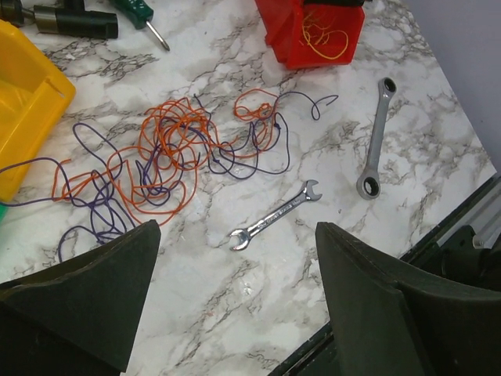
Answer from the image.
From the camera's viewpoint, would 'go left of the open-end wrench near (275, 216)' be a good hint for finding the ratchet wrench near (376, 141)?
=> No
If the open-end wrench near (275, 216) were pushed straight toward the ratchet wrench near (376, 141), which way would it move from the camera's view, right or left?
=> Right
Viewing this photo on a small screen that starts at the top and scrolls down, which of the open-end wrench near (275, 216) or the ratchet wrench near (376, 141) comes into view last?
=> The open-end wrench
